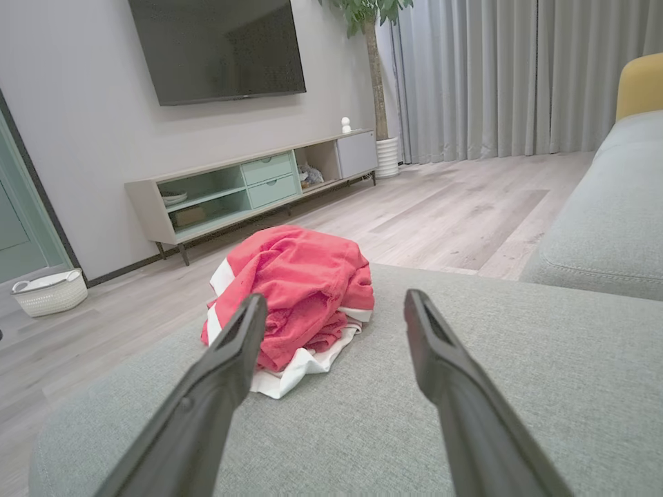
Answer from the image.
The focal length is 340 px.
> Give a pixel on the TV cabinet, and its distance along the optical axis in centimetres.
column 246, row 187, 220 centimeters
